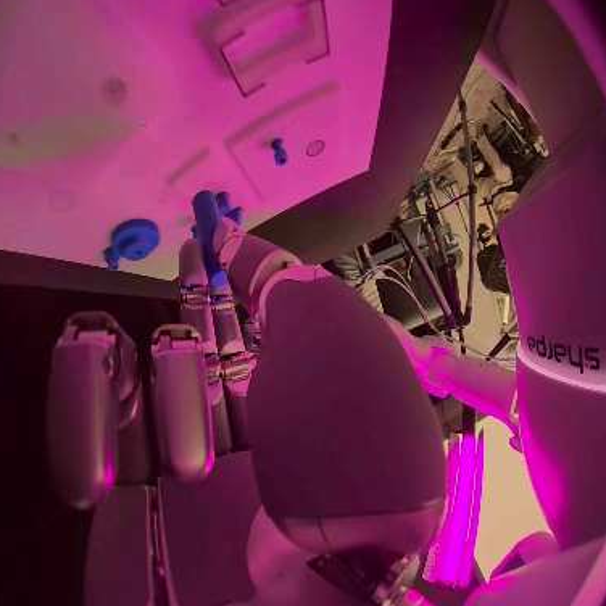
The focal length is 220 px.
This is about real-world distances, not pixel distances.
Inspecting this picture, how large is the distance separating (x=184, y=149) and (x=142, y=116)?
48mm

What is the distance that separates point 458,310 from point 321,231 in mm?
572

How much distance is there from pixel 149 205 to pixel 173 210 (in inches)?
1.24

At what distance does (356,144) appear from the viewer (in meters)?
0.251

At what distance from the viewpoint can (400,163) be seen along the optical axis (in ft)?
1.094

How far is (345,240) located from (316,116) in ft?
1.449

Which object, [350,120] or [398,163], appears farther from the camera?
[398,163]

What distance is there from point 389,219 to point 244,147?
0.514m

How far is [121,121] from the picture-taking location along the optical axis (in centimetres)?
9.9

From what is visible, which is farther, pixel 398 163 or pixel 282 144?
pixel 398 163

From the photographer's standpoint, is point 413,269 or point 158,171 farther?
point 413,269

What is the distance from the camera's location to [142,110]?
0.341 ft

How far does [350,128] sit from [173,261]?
0.304 m

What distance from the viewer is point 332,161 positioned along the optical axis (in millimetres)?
267

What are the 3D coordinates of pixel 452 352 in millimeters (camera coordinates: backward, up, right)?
(-484, -92, 385)

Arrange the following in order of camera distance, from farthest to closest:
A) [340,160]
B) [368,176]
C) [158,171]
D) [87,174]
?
[368,176]
[340,160]
[158,171]
[87,174]

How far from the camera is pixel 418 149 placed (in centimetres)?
30.6

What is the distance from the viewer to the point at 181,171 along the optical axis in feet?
0.569

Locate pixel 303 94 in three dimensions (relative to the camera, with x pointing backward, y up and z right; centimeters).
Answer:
(-16.0, 14.8, 0.6)

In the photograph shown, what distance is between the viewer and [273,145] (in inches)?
7.59

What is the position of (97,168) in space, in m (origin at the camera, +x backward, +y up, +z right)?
(-0.113, 0.095, -0.164)

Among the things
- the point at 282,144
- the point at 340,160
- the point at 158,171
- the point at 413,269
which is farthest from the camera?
the point at 413,269

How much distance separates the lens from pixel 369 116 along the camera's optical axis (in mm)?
213
